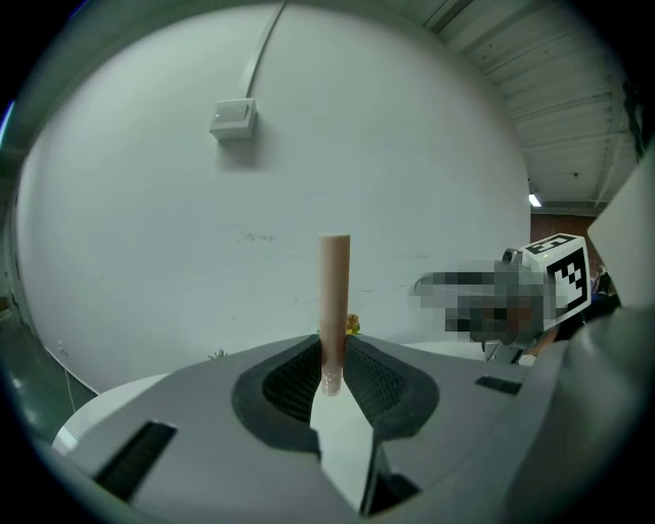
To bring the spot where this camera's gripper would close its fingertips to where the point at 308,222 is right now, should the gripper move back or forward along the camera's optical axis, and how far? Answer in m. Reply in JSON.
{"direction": "forward", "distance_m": 0.226}

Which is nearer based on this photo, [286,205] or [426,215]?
[286,205]

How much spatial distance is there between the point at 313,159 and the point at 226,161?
197mm

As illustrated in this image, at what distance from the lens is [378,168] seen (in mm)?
350

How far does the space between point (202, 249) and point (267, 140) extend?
0.286 meters

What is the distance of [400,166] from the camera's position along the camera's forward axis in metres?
0.362

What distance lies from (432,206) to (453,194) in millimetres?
129

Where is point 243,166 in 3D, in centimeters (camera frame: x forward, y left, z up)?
(28.2, 18.8, 20.4)

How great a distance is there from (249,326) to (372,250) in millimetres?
364

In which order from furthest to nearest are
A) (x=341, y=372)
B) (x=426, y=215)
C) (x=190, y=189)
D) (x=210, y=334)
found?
(x=426, y=215) → (x=210, y=334) → (x=190, y=189) → (x=341, y=372)

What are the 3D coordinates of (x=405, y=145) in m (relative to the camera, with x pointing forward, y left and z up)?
(0.356, -0.220, 0.325)

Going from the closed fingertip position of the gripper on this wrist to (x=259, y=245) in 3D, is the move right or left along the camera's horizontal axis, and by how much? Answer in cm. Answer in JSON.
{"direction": "left", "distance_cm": 16.0}

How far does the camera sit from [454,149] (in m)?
0.398

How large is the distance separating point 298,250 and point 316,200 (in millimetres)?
120

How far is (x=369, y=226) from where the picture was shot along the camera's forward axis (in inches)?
14.54

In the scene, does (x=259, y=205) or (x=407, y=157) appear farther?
(x=407, y=157)

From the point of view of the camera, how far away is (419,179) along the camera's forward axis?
15.00 inches

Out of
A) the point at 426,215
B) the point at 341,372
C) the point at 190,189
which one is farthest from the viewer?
the point at 426,215

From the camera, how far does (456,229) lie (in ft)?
1.459

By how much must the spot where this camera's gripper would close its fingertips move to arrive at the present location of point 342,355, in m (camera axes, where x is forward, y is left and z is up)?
(-0.011, -0.002, -0.015)

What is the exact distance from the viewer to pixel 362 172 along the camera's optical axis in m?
0.343

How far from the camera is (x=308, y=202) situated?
1.077 ft

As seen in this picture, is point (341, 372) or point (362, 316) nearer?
point (341, 372)

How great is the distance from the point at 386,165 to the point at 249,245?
39.0cm

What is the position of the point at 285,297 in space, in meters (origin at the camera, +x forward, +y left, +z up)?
(0.350, 0.103, -0.090)

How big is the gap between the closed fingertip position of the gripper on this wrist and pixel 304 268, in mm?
251

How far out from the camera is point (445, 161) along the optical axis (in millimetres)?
394
